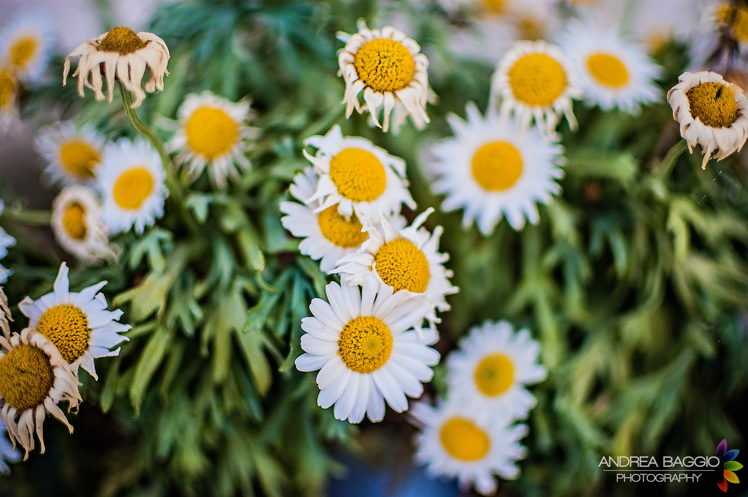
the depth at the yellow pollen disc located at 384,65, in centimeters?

14.5 centimetres

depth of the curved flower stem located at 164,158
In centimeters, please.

15.9 centimetres

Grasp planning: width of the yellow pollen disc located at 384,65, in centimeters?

1.7 centimetres

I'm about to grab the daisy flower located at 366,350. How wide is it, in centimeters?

3.7 centimetres

